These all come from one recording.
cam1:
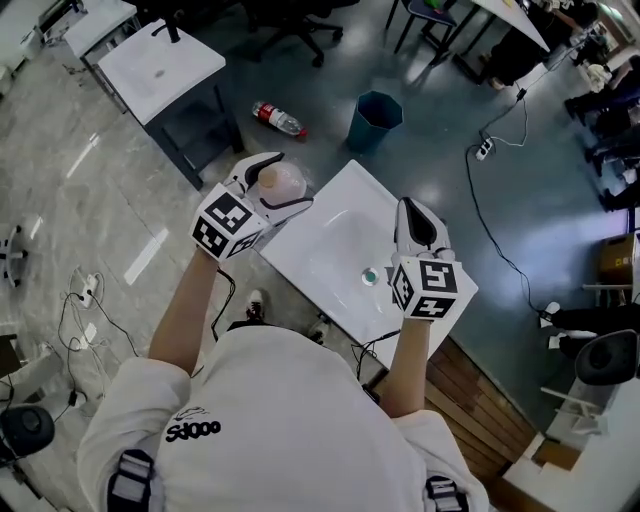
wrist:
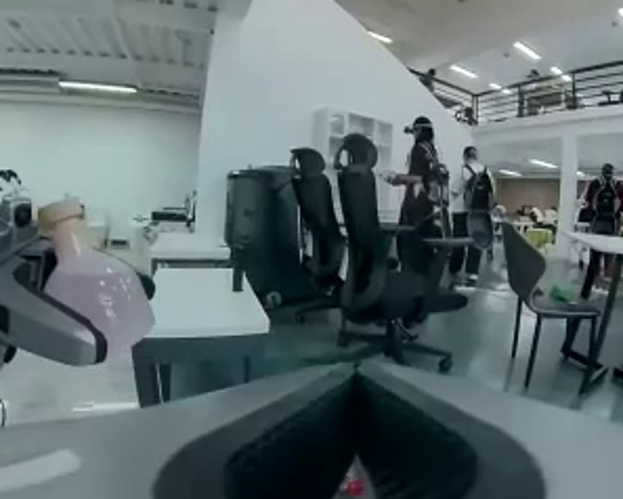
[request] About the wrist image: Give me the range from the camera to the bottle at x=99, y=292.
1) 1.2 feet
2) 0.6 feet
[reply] 2)
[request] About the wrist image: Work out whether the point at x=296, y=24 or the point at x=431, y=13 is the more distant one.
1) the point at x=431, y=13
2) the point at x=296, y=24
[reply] 1)
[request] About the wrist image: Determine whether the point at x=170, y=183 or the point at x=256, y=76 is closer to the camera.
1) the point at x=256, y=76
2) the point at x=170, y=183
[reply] 1)
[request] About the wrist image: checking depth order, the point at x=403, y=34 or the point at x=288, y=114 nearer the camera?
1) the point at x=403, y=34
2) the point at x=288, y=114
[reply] 2)
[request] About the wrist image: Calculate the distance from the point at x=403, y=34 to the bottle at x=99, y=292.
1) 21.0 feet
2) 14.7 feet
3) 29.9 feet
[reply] 3)
